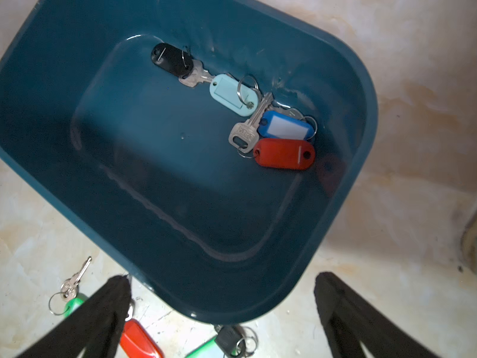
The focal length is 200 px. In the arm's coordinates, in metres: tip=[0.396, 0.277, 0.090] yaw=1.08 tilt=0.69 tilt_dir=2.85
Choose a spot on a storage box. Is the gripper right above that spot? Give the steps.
Storage box: pixel (35, 124)
Where the gripper would land: (235, 261)
Offset right in the picture ≈ -0.171 m
Offset up in the picture ≈ 0.105 m
Picture right, in the arm's axes = (cos(yaw), sin(yaw)) = (cos(1.08), sin(1.08)) = (0.471, 0.882)
Picture up, in the arm's axes = (-sin(yaw), cos(yaw)) = (-0.882, 0.471)
Move = offset right × picture right + offset up × picture up = -0.171 × (0.471, 0.882) + 0.105 × (-0.882, 0.471) = (-0.173, -0.101) m
Target = tip + move = (0.396, 0.277) + (-0.173, -0.101) = (0.223, 0.176) m
Distance to move = √((-0.173)² + (-0.101)²) = 0.200 m
Lined up (within 0.02 m)? 0.200 ≥ 0.02, so no
